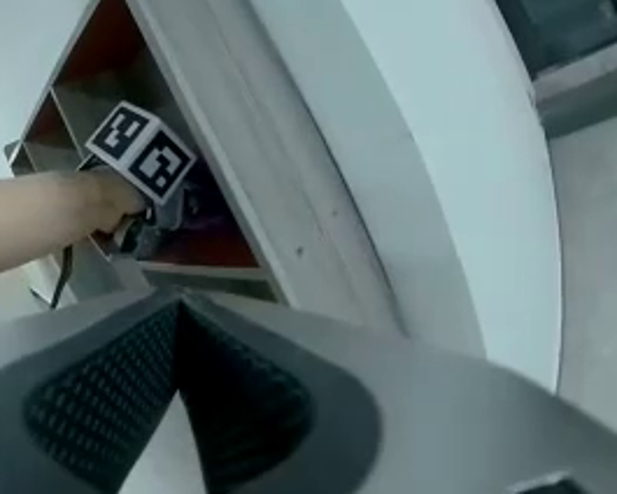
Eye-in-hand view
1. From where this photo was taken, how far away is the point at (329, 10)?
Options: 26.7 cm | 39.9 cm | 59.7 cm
26.7 cm
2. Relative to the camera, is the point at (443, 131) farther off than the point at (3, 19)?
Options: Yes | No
No
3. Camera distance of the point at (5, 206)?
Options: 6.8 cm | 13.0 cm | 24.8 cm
24.8 cm
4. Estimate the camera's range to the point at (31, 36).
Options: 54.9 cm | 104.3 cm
54.9 cm
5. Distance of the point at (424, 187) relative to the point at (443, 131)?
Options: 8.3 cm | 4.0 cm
8.3 cm
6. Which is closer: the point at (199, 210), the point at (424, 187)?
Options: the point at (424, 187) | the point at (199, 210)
the point at (424, 187)
